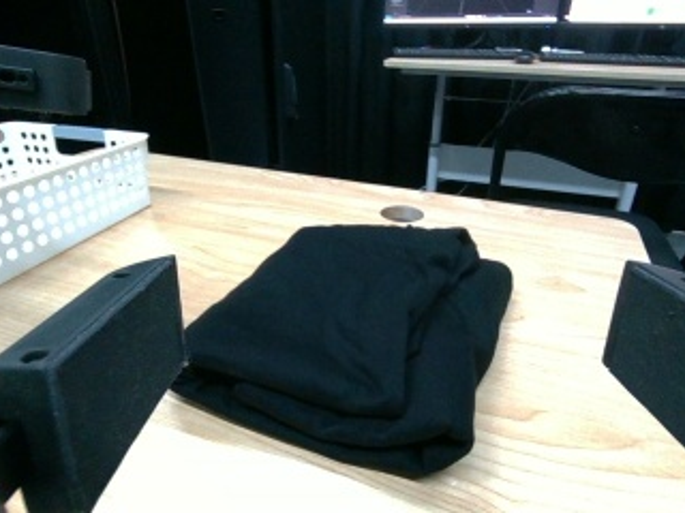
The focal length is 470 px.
Answer this for the image: the basket located at 9,214 closer to the camera than the spot at pixel 540,430?
[1] No
[2] Yes
Answer:
1
Answer this for the image: the cloth located at 364,321 closer to the camera than the spot at pixel 450,80?
[1] Yes
[2] No
Answer:
1
Answer this for the image: the spot at pixel 176,45 closer to the camera than the spot at pixel 412,204?
[1] No
[2] Yes
Answer:
1
Answer this for the image: the spot at pixel 178,22 closer to the camera than the spot at pixel 450,35?
[1] Yes
[2] No
Answer:
1
What is the Euclidean distance between the basket located at 9,214 and the cloth located at 364,321?
[1] 0.15m
[2] 0.31m
[3] 0.22m
[4] 0.44m
Answer:
2
0.9m — is the spot at pixel 442,90 closer than that to the camera?
[1] Yes
[2] No
Answer:
2
Measure the straight-line distance from the spot at pixel 450,80 to the spot at pixel 450,35.
[1] 0.39m
[2] 0.08m
[3] 0.18m
Answer:
3
Please estimate how far the spot at pixel 412,204 lies from the spot at pixel 176,45.
[1] 1.31m
[2] 0.70m
Answer:
1
